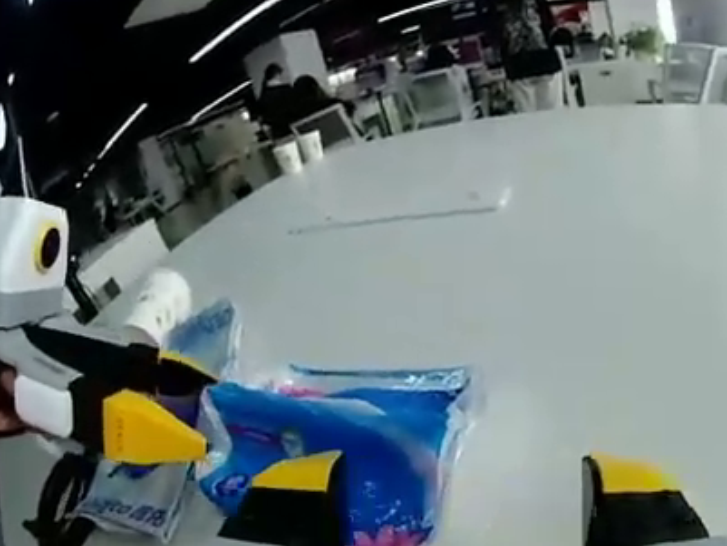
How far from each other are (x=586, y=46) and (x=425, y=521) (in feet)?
19.14

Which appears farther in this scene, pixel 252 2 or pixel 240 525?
pixel 252 2

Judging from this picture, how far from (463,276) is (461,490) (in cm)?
16.9

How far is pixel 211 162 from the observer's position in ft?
17.55

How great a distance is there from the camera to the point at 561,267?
0.24 metres

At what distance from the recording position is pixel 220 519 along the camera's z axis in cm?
16.2

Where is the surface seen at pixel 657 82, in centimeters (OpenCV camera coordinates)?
(210.8, -153.7, 200.4)

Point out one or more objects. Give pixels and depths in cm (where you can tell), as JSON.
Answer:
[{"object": "pack", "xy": [350, 439], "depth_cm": 15.1}, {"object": "black strap", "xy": [51, 521]}]

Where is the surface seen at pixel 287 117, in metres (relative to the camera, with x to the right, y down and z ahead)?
(-0.771, -1.435, 3.334)

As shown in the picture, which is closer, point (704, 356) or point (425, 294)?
point (704, 356)

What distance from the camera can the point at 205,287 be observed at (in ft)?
1.56

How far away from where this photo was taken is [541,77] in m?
2.11

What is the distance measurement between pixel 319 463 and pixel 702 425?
0.498ft

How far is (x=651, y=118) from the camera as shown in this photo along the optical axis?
513 millimetres

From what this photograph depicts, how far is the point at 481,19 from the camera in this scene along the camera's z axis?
8.593ft

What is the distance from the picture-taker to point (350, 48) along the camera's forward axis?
10.512 ft

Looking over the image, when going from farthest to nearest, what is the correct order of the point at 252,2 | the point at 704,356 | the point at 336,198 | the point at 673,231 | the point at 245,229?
the point at 252,2, the point at 245,229, the point at 336,198, the point at 673,231, the point at 704,356

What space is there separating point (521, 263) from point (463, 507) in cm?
18.4
